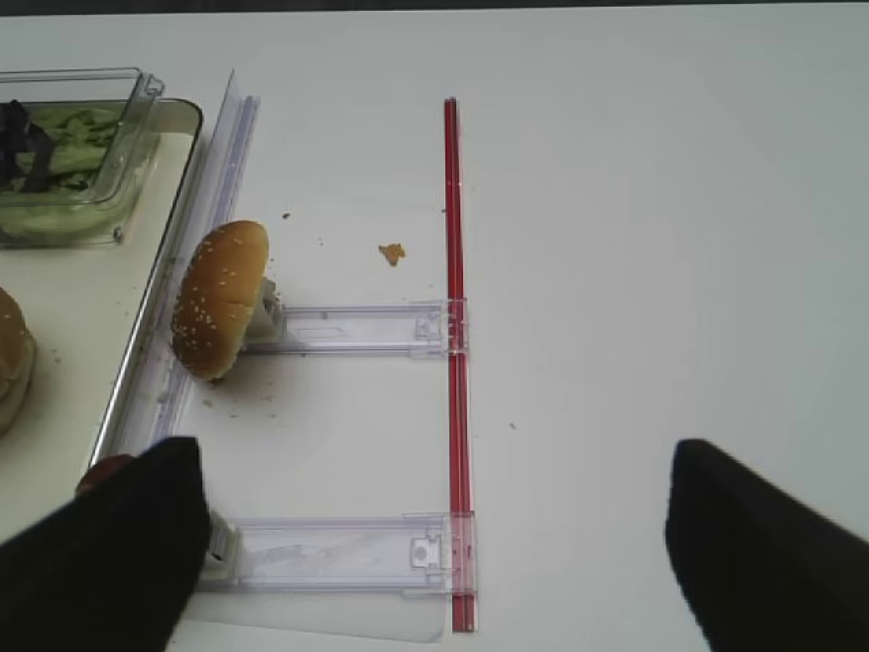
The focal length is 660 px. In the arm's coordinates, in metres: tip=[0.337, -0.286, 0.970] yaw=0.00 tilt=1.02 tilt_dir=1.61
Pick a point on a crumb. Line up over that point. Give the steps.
Crumb: at (391, 251)
Going straight down, the gripper lands: below the picture
Gap right in the picture ≈ -0.043 m
Gap up in the picture ≈ 0.249 m
Picture right, in the arm's axes = (cos(yaw), sin(yaw)) = (cos(0.00), sin(0.00)) = (1.000, 0.000)
Picture up, in the arm's axes = (-sin(yaw), cos(yaw)) = (0.000, 1.000)
Move = gap right × picture right + gap up × picture up = -0.043 × (1.000, 0.000) + 0.249 × (0.000, 1.000) = (-0.043, 0.249) m
New position = tip + move = (0.337, -0.286) + (-0.043, 0.249) = (0.294, -0.037) m
Length of the move = √((-0.043)² + 0.249²) = 0.253 m
Lined up to begin with (within 0.02 m)? 0.253 ≥ 0.02, so no
